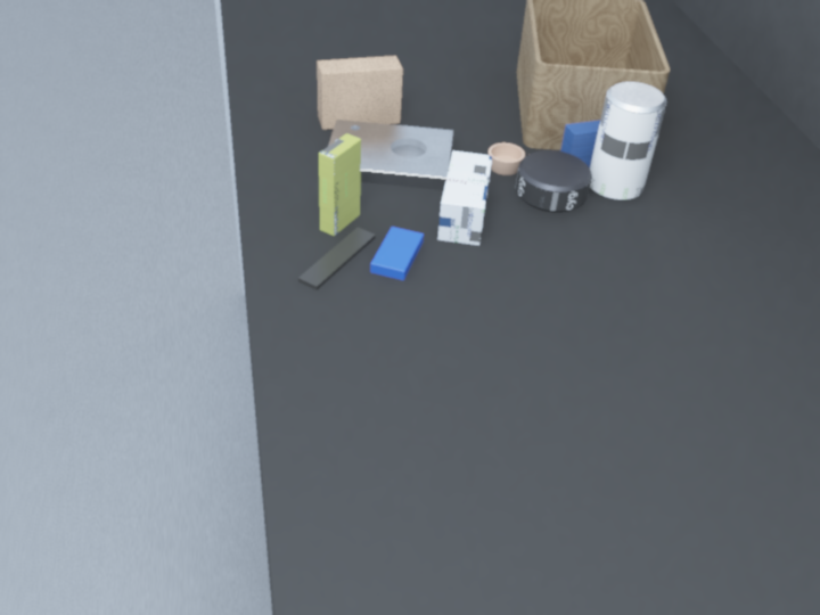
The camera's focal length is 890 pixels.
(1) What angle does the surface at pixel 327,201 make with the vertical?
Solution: 0°.
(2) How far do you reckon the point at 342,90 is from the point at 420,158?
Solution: 139 mm.
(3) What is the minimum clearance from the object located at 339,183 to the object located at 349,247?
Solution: 15 mm.
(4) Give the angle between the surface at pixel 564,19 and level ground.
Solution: 90°.
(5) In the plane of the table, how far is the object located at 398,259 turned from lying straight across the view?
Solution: 73°.
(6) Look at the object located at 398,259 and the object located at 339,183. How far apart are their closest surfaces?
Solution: 49 mm.
